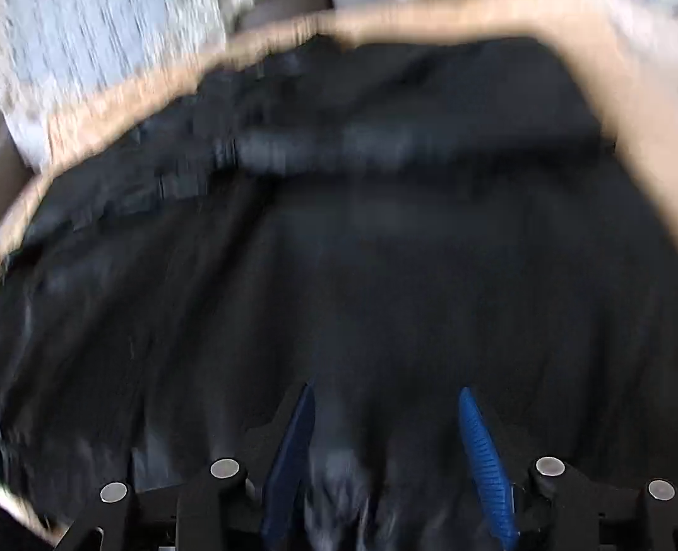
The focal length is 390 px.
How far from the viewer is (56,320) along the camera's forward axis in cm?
20.0

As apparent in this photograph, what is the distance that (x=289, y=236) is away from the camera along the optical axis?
0.196m

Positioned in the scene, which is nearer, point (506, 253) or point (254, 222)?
point (506, 253)

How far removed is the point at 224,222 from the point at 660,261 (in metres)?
0.221

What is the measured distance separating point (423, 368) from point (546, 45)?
11.92 inches

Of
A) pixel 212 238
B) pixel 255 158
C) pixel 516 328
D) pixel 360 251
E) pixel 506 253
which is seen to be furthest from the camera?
pixel 255 158

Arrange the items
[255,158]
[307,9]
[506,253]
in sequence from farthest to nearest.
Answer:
[307,9] → [255,158] → [506,253]

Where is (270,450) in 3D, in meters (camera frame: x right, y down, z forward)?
(-0.016, 0.039, 0.080)

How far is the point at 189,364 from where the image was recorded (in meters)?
0.154

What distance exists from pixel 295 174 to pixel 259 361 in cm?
13.6

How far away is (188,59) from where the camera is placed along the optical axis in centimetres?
47.3

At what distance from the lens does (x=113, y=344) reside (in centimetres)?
17.1

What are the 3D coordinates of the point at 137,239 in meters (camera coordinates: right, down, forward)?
(-0.133, -0.025, 0.231)

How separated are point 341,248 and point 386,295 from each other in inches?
1.47

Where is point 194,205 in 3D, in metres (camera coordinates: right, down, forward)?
(-0.095, -0.046, 0.240)

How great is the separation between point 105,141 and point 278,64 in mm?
282

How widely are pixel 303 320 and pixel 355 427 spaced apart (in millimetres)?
51

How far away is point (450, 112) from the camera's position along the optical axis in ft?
0.748

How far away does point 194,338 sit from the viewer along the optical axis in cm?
16.3

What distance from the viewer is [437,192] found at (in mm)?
183

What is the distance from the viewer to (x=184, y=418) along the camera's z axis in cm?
13.7

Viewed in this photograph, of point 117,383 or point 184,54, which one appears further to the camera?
point 184,54
